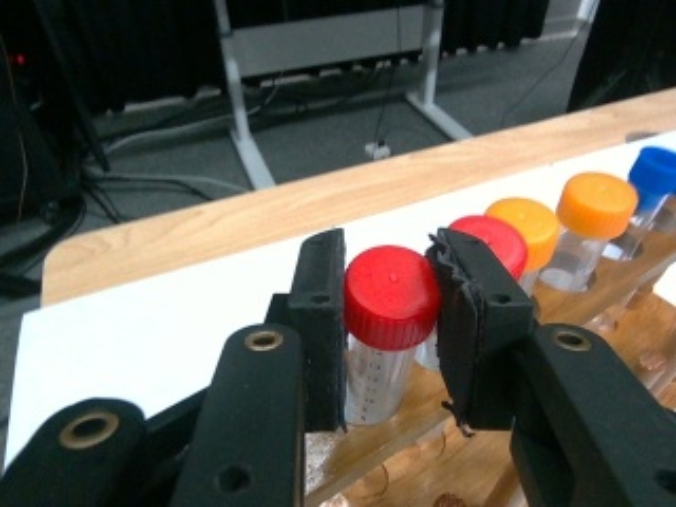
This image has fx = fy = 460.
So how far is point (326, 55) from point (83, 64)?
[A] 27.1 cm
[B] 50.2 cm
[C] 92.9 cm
C
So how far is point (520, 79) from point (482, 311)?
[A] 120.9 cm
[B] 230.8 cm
B
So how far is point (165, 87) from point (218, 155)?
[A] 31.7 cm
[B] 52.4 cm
B
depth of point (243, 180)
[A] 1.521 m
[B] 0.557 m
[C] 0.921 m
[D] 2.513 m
A
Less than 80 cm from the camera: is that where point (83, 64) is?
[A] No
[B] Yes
A
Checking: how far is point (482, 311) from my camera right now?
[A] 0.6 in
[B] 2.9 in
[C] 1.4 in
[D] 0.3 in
B
